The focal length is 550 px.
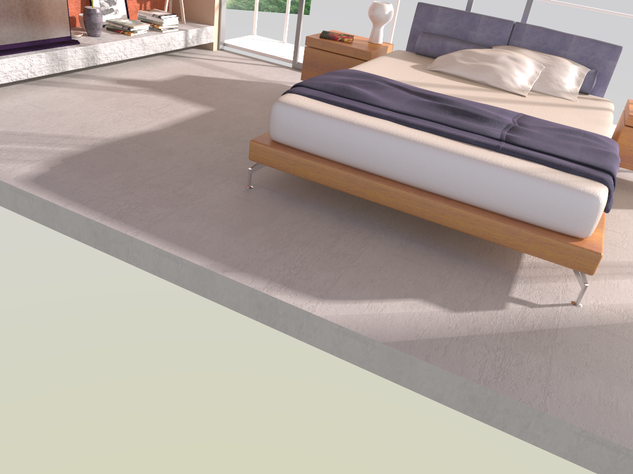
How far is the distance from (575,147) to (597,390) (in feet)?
4.46

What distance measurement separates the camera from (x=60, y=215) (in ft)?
9.54

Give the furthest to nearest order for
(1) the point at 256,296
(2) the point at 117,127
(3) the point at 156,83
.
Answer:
(3) the point at 156,83
(2) the point at 117,127
(1) the point at 256,296

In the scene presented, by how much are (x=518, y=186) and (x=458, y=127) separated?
55cm

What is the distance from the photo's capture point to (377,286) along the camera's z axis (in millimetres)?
2639

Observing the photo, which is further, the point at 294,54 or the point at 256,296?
the point at 294,54

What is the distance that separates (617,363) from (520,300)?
50 cm

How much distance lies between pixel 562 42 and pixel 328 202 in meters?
2.54

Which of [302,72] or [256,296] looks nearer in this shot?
[256,296]

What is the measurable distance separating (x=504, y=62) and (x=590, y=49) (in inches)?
30.9

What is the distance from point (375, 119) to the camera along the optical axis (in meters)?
3.02

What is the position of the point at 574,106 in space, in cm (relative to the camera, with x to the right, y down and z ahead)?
(184, -93, 390)

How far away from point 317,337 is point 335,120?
1.21 metres

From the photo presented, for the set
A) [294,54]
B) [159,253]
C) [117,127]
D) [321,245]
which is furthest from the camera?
[294,54]

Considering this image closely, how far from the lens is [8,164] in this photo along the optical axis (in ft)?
10.5

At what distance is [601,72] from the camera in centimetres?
431

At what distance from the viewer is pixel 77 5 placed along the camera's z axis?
16.7 feet

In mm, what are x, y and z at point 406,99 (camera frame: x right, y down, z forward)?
(546, -834, 3325)

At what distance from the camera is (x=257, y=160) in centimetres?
324

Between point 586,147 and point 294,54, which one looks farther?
point 294,54

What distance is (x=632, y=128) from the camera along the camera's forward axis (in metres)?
3.97

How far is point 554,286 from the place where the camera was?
2861mm

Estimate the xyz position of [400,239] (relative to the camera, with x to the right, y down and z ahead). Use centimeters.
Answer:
(47, 2, 306)
